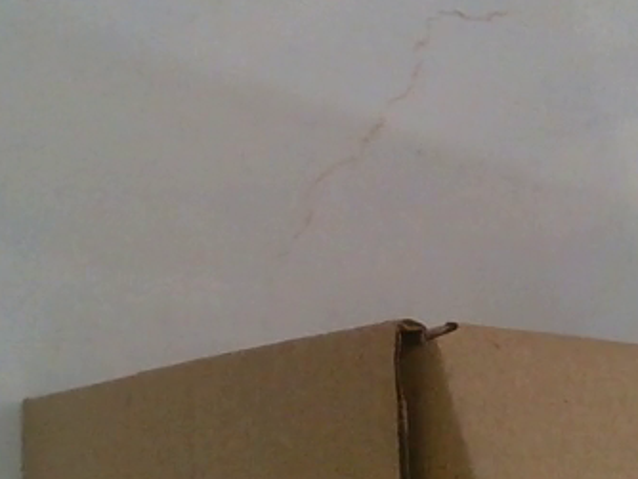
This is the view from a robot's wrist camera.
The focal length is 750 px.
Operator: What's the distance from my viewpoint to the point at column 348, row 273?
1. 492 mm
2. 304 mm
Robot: 2
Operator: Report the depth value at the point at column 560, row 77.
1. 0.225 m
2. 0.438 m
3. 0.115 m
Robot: 2
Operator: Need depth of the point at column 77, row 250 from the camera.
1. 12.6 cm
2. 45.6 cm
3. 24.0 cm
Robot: 3
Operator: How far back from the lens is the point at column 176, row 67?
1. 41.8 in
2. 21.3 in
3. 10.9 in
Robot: 3
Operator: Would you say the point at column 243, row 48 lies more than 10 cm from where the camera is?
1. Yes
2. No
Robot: 1
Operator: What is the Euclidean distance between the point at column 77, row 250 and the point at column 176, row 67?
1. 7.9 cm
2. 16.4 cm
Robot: 1
